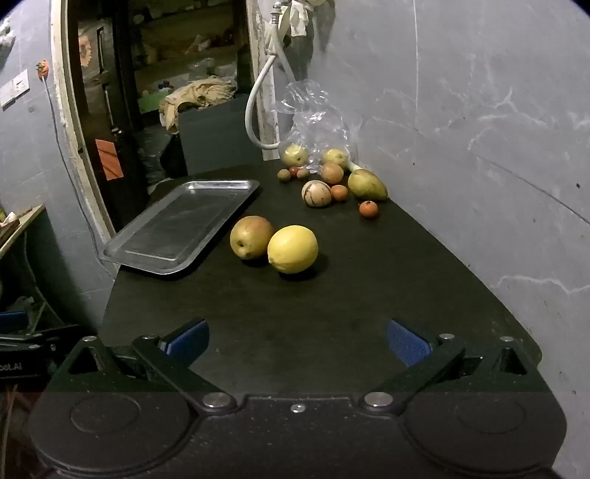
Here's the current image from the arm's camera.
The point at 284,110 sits 600 millimetres from the camera.
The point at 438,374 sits 66 millimetres from the camera.
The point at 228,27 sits 1504 millimetres from the camera.
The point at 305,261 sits 311 millimetres from the camera.
